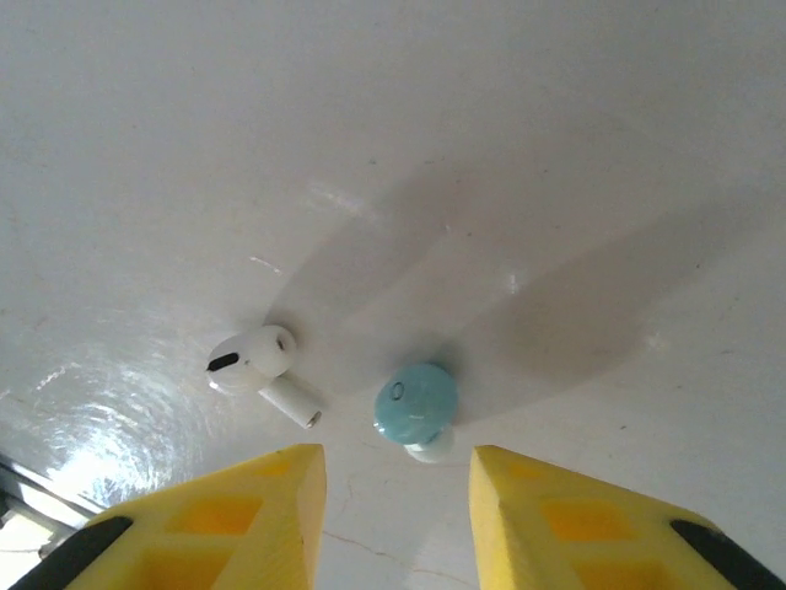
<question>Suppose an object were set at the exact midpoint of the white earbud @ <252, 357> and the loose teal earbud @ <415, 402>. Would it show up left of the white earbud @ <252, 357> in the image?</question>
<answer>No.</answer>
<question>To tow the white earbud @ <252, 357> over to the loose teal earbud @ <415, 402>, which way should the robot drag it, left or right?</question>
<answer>Right.</answer>
